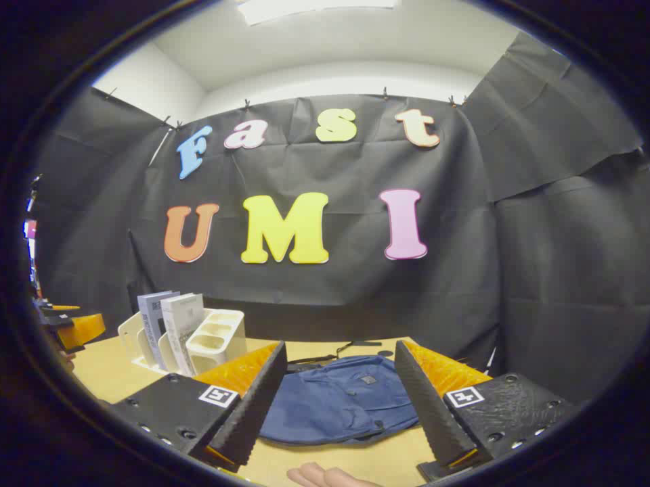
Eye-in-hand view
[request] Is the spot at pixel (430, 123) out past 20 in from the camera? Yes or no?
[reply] Yes.
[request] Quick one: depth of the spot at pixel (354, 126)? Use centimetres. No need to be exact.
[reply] 94 cm.
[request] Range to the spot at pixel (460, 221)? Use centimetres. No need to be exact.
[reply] 77 cm.
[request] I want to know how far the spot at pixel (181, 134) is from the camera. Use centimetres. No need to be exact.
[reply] 104 cm.
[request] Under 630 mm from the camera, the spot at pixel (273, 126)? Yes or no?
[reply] No.
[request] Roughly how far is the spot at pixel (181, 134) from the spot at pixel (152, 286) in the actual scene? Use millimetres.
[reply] 1064 mm.
